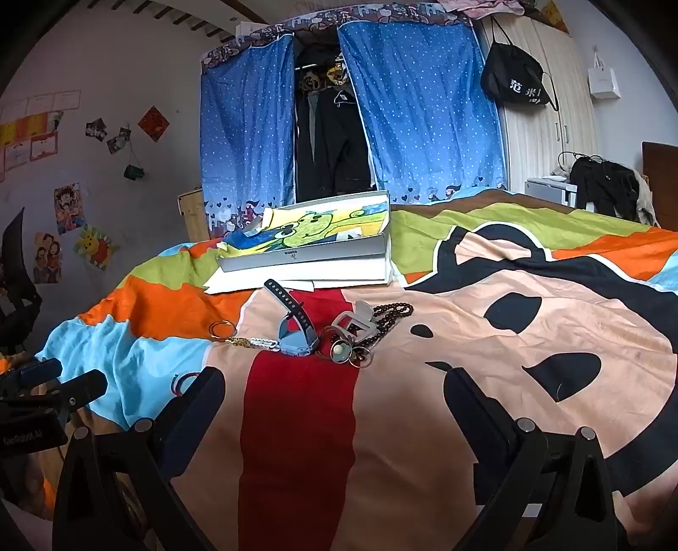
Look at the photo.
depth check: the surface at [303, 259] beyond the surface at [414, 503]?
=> Yes.
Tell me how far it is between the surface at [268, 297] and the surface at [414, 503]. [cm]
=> ~37.5 cm.
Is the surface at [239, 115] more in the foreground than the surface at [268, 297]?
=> No.
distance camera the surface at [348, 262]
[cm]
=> ~44.6 cm.
